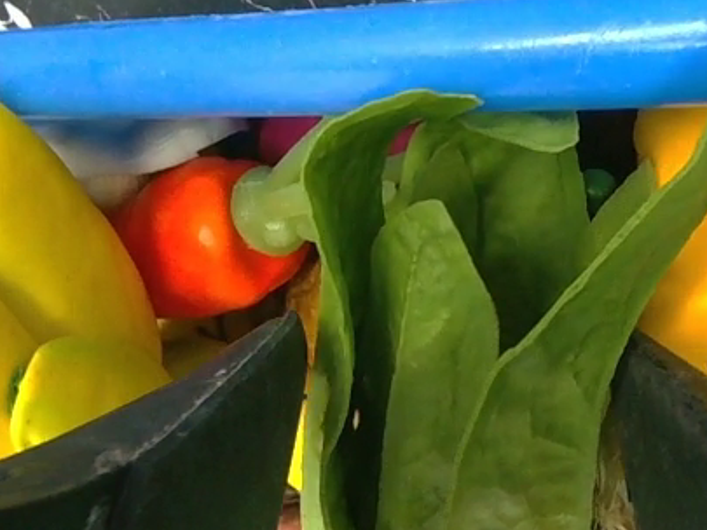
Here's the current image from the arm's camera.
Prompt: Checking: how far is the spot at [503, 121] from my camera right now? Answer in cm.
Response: Its depth is about 12.1 cm.

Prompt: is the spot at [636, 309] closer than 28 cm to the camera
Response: yes

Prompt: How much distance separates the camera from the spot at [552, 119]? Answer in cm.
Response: Somewhere near 11.7 cm.

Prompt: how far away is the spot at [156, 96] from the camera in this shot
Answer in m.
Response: It's 0.145 m away.

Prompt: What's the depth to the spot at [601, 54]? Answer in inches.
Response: Close to 4.1 in.

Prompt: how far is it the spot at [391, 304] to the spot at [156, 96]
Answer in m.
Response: The distance is about 0.059 m.

